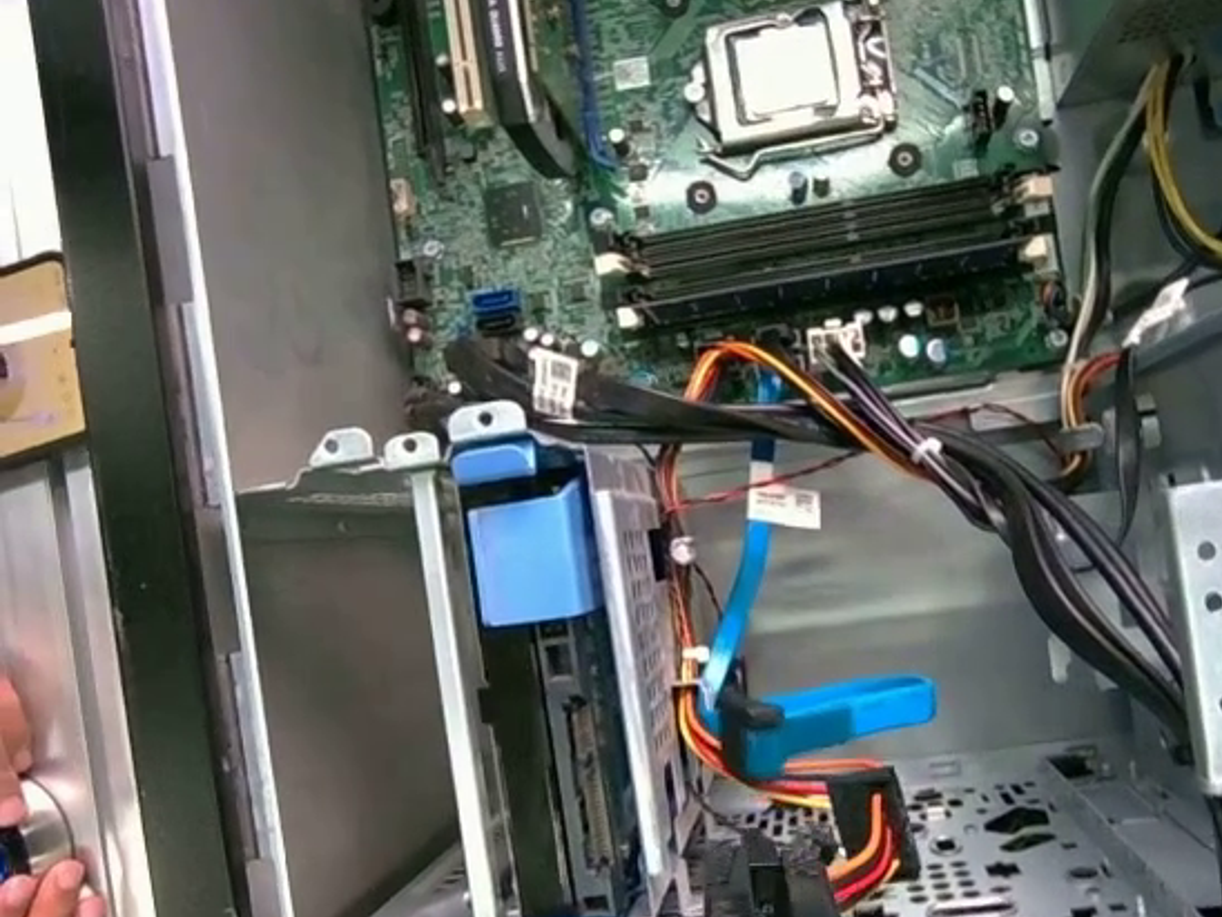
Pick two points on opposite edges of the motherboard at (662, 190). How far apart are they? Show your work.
Real span: about 24.0 cm
Edges: (391, 190), (1051, 190)
Apparent span = 1051 - 391 = 660 px
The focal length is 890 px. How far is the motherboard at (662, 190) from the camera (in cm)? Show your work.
Distance = focal length * real span / apparent span = 890 * 24.0 / 660 = 32.4 cm
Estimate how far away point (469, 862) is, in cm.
19.7
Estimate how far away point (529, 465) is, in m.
0.190
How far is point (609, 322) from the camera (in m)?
0.330
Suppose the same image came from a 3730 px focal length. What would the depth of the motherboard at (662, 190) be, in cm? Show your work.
Distance = focal length * real span / apparent span = 3730 * 24.0 / 660 = 135.6 cm
